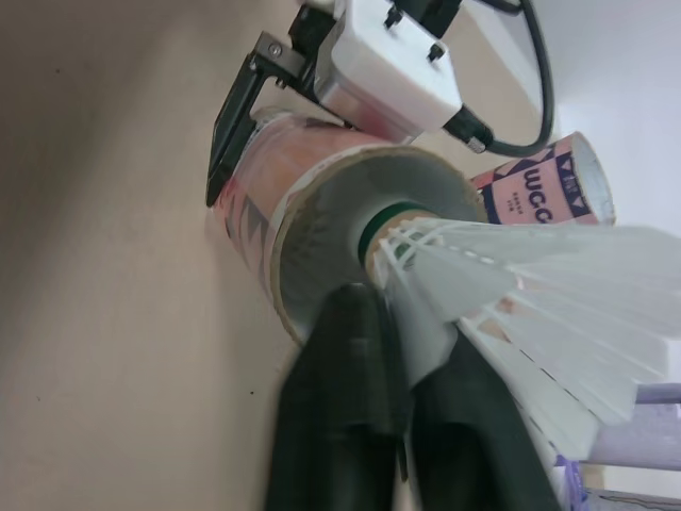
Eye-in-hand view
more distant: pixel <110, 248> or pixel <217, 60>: pixel <217, 60>
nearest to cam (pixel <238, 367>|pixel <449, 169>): pixel <449, 169>
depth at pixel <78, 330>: 16.6 cm
